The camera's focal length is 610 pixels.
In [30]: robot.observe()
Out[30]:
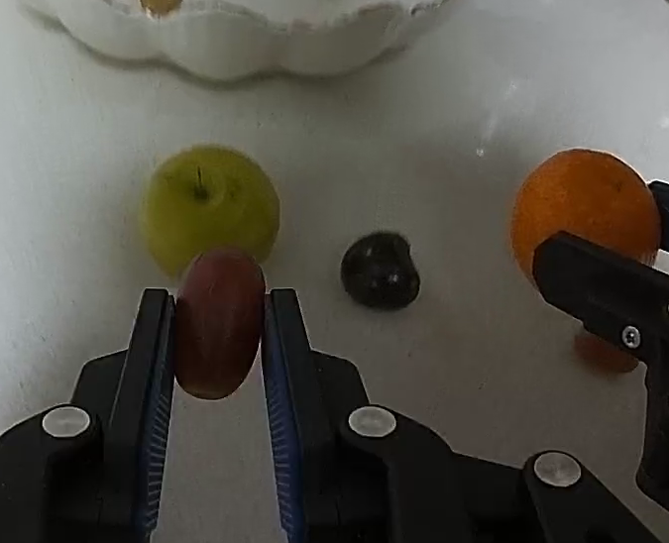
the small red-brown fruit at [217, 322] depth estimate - 11.5 centimetres
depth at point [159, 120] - 26.2 centimetres
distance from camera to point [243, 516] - 18.0 centimetres
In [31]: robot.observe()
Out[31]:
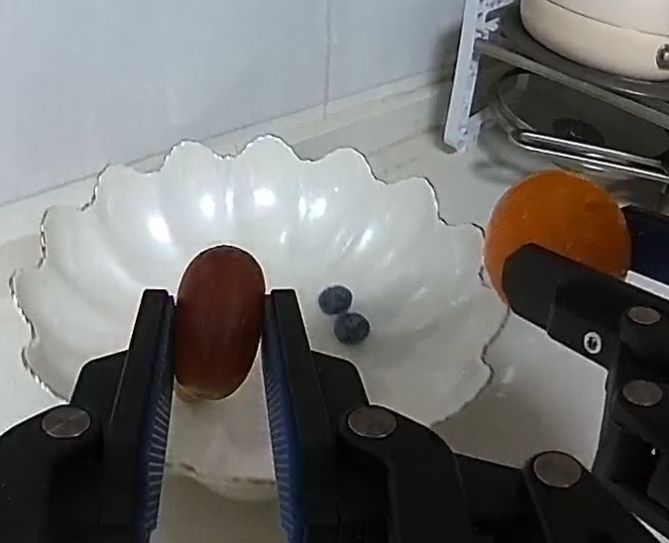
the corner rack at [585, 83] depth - 45.3 centimetres
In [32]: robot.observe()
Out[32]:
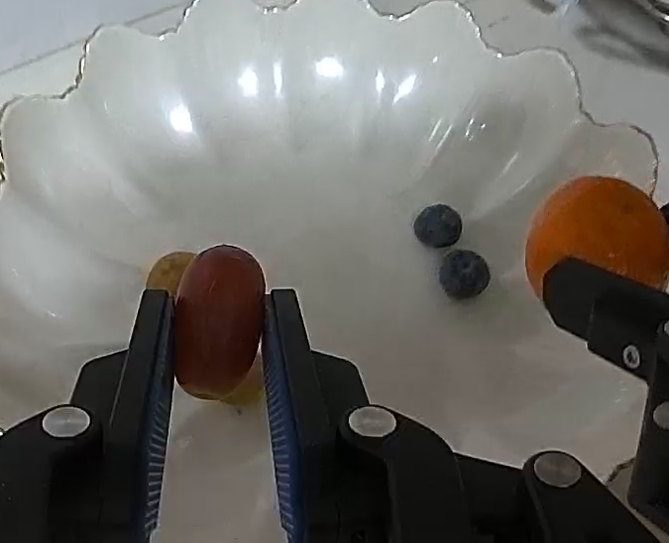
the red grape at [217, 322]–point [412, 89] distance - 22.2 centimetres
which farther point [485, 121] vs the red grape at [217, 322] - Point [485, 121]
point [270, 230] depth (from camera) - 28.1 centimetres
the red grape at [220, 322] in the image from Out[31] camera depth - 11.6 centimetres
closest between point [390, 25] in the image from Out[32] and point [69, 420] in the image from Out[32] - Point [69, 420] in the image from Out[32]
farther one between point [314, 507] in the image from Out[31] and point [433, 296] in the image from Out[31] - Point [433, 296] in the image from Out[31]
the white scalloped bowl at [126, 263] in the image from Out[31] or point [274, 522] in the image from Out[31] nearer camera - Point [274, 522] in the image from Out[31]
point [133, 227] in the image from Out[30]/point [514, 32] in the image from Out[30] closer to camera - Point [133, 227] in the image from Out[30]
